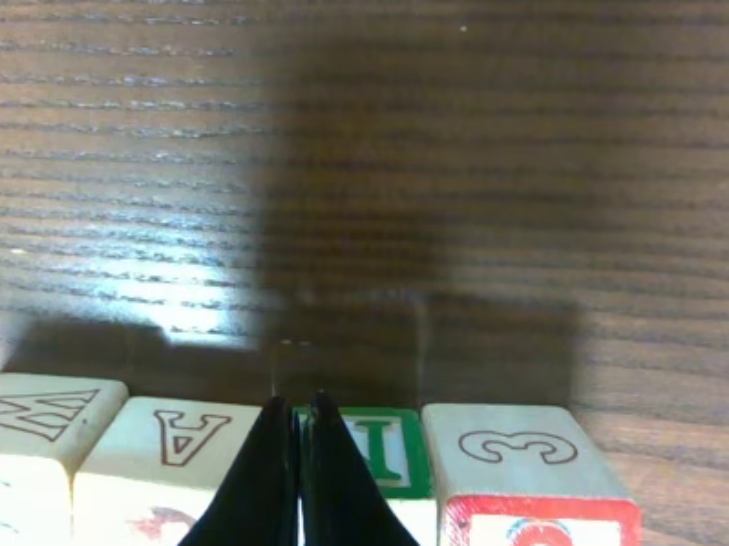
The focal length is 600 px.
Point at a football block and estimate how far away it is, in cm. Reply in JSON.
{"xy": [532, 493], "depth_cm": 9.1}
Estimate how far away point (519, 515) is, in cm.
9.0
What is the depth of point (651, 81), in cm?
10.7
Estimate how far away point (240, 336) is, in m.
0.122
